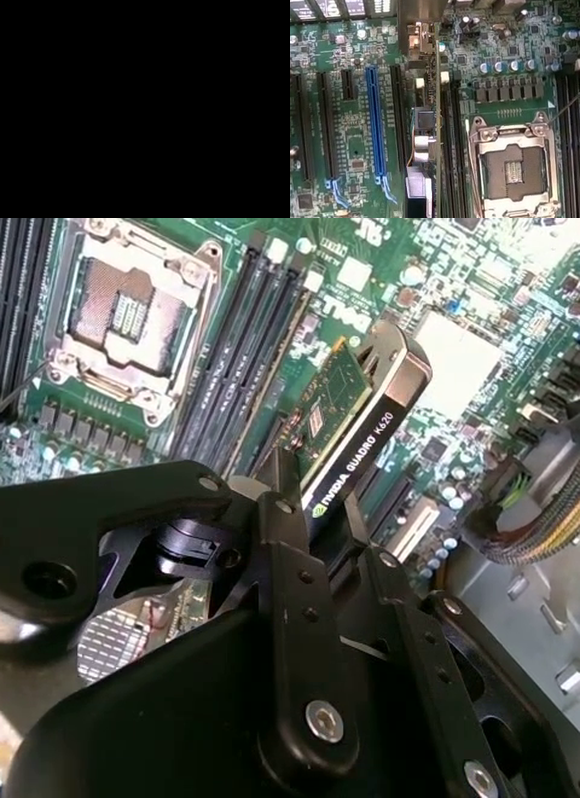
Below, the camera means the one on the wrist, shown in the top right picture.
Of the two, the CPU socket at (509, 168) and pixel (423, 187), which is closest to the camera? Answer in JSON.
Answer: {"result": "pixel (423, 187)"}
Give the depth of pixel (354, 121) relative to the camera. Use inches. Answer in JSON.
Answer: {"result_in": 10.7}
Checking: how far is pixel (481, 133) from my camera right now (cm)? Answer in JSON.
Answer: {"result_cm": 28.6}
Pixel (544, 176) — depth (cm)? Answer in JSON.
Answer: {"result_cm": 29.6}
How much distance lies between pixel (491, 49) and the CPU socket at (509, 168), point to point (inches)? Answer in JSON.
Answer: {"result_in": 4.1}
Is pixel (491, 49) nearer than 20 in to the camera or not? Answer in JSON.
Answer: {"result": true}
